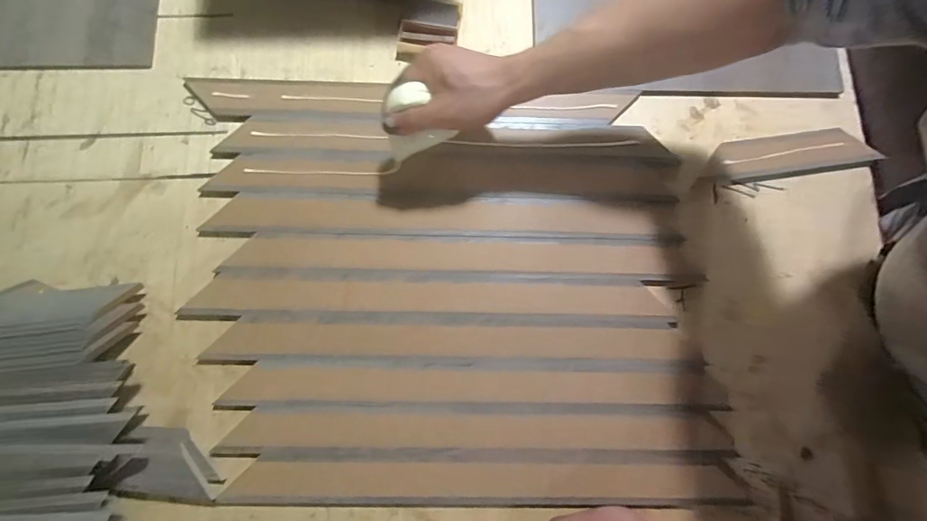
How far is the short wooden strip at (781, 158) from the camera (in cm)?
47.3
